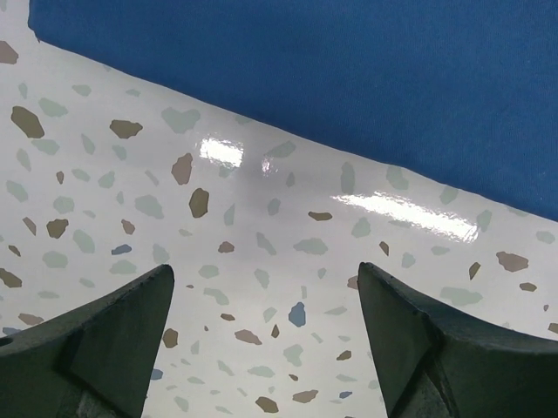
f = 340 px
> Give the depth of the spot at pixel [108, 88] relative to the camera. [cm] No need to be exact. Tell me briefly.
Around 19cm.
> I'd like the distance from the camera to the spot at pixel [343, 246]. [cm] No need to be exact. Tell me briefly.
The spot at pixel [343, 246] sits about 21cm away.
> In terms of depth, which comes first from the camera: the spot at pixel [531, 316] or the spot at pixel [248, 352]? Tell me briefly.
The spot at pixel [531, 316] is closest.
